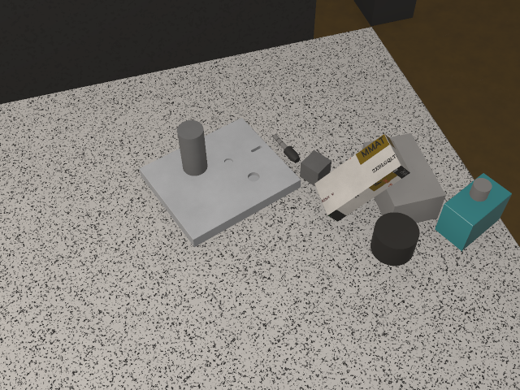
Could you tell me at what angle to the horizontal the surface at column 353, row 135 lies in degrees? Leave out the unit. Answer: 0
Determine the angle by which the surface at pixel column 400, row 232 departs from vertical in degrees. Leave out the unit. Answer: 90
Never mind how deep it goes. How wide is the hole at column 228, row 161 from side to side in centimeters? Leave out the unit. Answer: 1.1
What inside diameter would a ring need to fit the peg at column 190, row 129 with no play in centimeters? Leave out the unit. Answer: 3.1
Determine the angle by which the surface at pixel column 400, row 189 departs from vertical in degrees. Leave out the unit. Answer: 90
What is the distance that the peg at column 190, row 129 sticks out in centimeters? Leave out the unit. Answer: 6.7
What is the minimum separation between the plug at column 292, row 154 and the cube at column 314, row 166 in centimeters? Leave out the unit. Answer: 1.5
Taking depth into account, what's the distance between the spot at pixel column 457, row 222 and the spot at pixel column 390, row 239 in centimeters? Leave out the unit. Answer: 8.0
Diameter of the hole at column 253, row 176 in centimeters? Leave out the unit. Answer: 1.5
